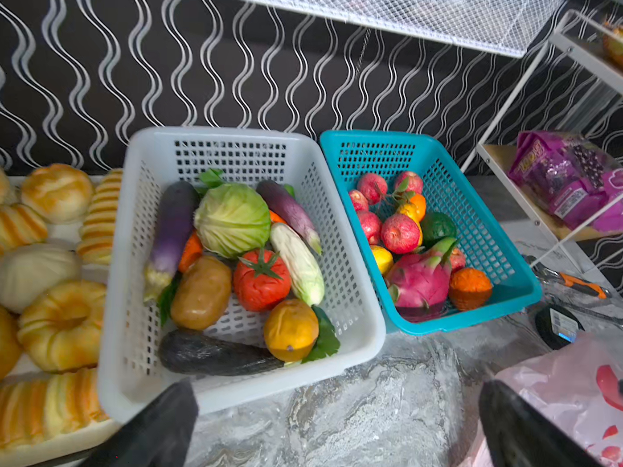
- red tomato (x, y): (261, 280)
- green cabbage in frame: Yes
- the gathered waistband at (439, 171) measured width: Can't see any gathered waistband
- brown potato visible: Yes
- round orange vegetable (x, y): (291, 329)
